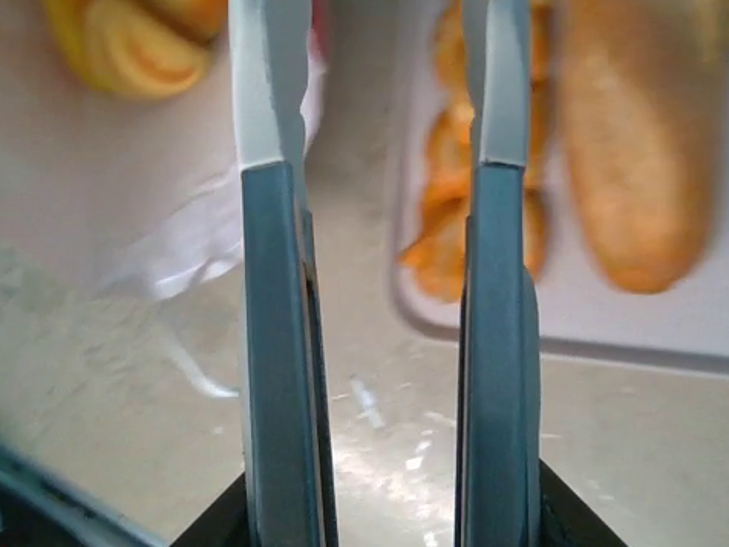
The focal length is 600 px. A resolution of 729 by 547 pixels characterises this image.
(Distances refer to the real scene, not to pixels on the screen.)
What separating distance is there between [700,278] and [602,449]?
0.325 feet

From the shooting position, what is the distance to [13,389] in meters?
0.481

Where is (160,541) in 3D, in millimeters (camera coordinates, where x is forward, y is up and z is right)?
(419, -187, -143)

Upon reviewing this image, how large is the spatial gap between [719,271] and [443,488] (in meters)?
0.184

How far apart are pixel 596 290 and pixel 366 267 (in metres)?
0.130

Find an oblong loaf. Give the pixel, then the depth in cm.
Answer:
[633, 103], 24.8 cm

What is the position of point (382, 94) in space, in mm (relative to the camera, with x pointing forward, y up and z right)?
(356, 106, 11)

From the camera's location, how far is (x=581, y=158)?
0.875 feet

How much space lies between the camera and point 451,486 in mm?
334

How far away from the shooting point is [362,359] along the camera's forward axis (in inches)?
14.12

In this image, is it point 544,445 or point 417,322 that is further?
point 417,322

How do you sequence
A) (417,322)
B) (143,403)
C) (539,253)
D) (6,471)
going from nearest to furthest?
1. (539,253)
2. (417,322)
3. (143,403)
4. (6,471)

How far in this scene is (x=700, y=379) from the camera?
284 mm

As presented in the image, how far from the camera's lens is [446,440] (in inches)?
13.23

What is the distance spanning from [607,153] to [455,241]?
0.278 ft

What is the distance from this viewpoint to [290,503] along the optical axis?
7.4 centimetres

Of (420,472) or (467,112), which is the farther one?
(420,472)

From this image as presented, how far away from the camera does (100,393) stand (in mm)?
443
